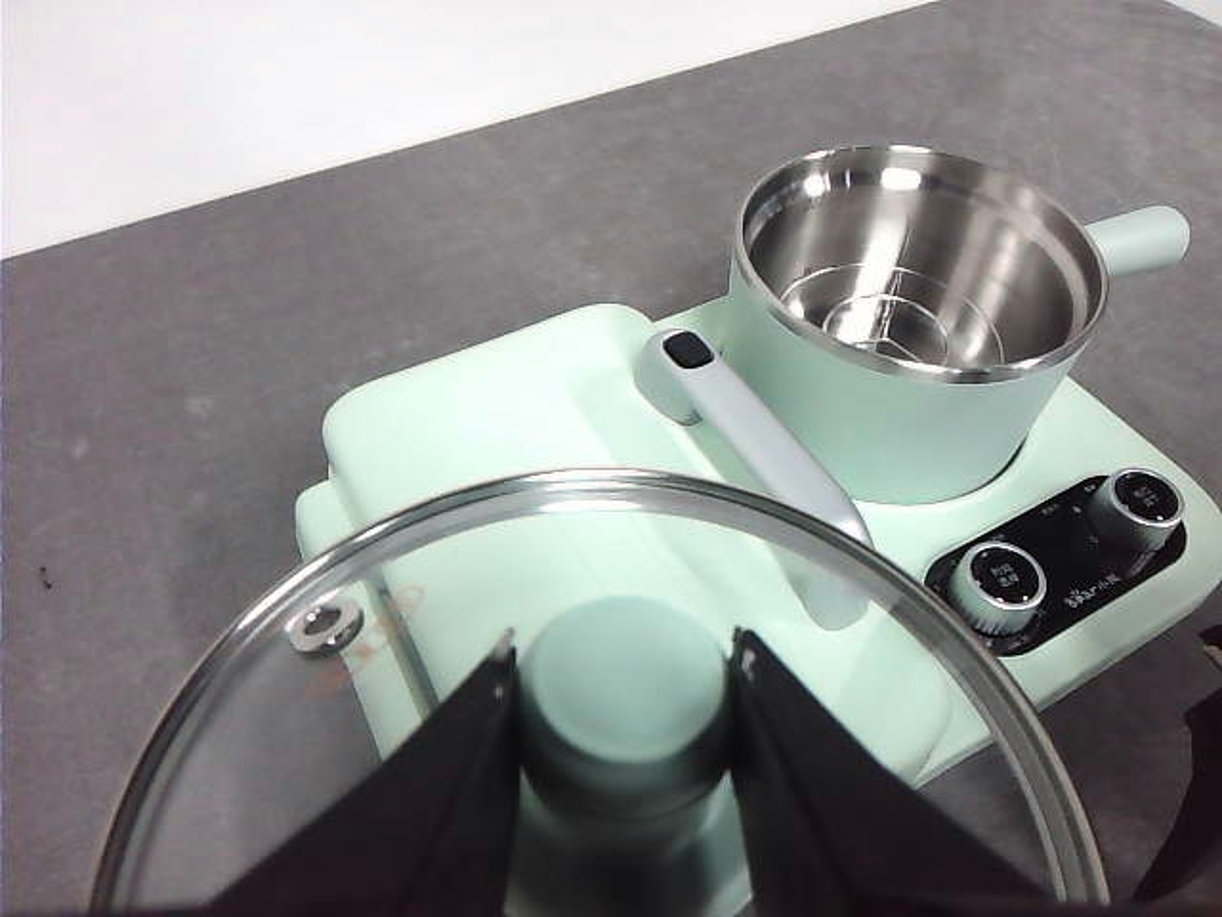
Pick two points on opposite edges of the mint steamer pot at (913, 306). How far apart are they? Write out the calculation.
True span ≈ 16.9 cm
Edge pixels: (898, 502), (979, 164)
Apparent span = √((979 − 898)² + (502 − 164)²) = 348 px
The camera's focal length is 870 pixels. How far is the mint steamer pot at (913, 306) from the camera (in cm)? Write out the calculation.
Distance from the camera = focal length × true span / apparent span = 870 × 16.9 / 348 = 42.2 cm
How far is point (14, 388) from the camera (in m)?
0.50
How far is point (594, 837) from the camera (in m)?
0.11
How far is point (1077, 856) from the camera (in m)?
0.14
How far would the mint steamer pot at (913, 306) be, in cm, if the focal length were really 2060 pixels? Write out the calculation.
Distance from the camera = focal length × true span / apparent span = 2060 × 16.9 / 348 = 100.0 cm
